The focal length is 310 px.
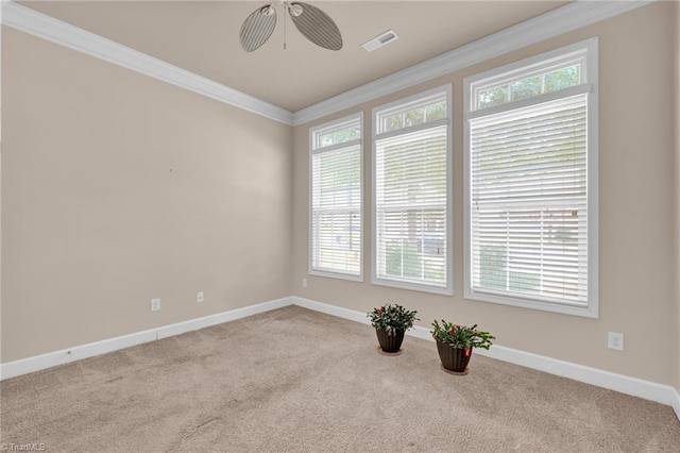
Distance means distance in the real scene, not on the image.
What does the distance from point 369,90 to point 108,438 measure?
3.88 m

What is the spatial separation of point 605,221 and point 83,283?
4364 millimetres

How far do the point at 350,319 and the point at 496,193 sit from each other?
7.55 feet

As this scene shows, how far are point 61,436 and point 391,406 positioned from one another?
196 cm

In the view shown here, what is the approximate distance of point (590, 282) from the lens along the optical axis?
239 cm

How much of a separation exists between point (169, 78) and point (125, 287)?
224 cm

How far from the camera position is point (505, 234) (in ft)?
9.25

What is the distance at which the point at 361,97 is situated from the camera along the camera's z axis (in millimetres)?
3904

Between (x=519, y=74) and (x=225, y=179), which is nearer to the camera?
(x=519, y=74)

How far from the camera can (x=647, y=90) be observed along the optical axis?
2.20 m

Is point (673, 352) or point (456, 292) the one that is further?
point (456, 292)

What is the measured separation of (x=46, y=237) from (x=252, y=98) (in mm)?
2696

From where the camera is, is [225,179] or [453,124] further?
[225,179]

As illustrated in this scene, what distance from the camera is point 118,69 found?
3004mm

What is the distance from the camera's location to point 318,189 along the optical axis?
14.8ft

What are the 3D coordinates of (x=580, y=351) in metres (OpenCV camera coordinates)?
(1.88, 0.98, 2.43)

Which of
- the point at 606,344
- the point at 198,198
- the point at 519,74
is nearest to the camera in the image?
the point at 606,344

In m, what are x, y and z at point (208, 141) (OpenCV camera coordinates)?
(-1.58, -1.01, 3.74)

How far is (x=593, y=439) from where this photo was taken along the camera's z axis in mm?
1764

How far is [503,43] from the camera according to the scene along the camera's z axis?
110 inches

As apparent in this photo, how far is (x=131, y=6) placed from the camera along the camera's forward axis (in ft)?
7.97

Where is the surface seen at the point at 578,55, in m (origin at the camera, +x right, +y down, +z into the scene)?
(1.92, -1.37, 2.51)

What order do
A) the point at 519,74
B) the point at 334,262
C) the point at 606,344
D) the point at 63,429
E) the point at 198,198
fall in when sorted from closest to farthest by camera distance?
the point at 63,429 → the point at 606,344 → the point at 519,74 → the point at 198,198 → the point at 334,262
